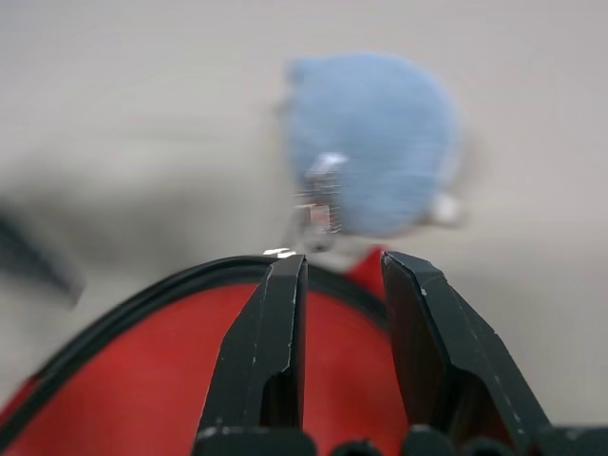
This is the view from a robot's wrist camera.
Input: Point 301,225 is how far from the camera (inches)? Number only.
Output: 6.8
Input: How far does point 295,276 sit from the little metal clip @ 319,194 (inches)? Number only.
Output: 3.8
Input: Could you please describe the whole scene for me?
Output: Two dark gripper jaws reach in from the bottom, over a rounded red object with a black rim. Beyond them, a soft-looking light blue item with a shiny metal clip beside it rests on a pale surface. A blurry dark object is partly visible at the left edge.
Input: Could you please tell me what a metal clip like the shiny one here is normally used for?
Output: Fastening or attaching things
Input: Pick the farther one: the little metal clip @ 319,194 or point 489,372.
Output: little metal clip @ 319,194
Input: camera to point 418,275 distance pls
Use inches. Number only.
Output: 3.2
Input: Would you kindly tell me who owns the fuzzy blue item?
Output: Sorry, I can't tell from the photo.
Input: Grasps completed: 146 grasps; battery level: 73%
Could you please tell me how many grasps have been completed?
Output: A total of 146 grasps have been completed.
